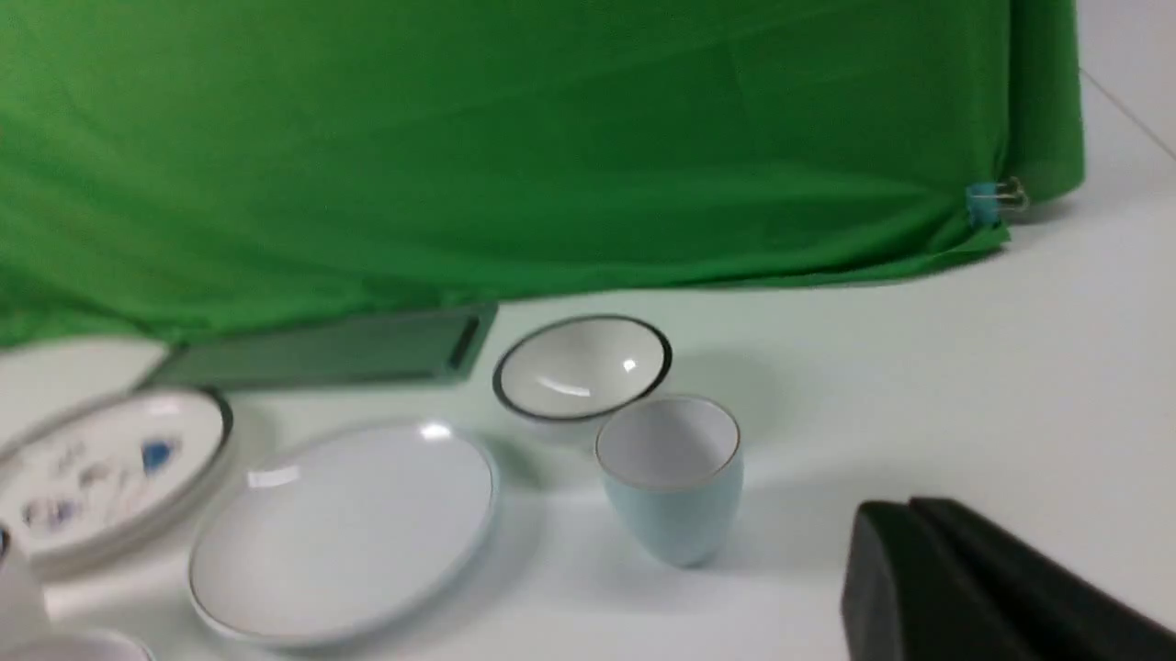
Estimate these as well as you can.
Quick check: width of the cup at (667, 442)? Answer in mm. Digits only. 66
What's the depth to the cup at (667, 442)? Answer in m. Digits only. 0.440
